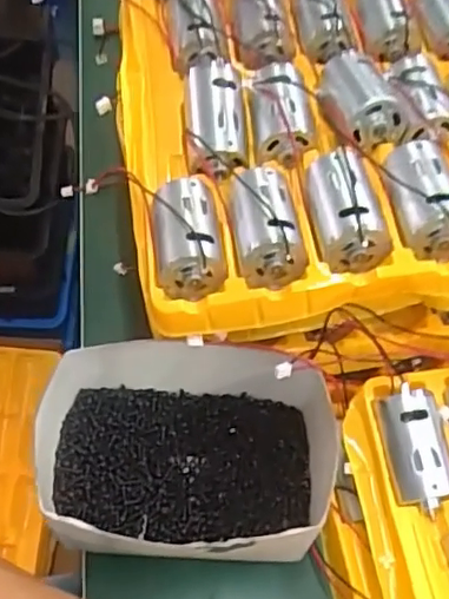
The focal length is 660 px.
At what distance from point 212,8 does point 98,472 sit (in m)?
0.295

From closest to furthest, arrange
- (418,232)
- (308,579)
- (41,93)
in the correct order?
(418,232), (308,579), (41,93)

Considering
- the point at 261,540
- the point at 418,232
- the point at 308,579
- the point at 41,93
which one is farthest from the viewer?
the point at 41,93

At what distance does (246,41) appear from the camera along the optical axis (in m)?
0.437

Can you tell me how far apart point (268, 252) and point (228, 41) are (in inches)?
6.61

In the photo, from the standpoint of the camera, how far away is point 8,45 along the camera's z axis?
2.869ft

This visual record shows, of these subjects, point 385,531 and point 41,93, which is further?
point 41,93

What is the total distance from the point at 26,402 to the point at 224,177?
24.34 inches

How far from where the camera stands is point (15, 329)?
0.950 m

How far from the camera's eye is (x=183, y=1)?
442mm

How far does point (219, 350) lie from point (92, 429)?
9.0 centimetres

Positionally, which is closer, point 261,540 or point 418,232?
point 261,540

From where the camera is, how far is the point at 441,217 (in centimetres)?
33.4

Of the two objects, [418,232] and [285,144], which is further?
[285,144]

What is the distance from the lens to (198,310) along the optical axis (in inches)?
13.37

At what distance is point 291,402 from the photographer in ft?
1.332

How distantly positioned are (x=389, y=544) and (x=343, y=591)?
0.038 metres

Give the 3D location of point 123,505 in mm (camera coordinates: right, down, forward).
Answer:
(-57, 117, 363)

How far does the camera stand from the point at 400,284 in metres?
0.342

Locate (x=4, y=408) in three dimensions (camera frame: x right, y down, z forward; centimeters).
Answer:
(-30.4, 15.1, 89.5)

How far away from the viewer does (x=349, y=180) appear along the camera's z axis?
0.350 metres

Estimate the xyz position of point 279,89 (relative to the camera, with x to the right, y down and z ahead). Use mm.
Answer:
(31, -119, 389)

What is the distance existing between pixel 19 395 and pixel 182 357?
23.52 inches
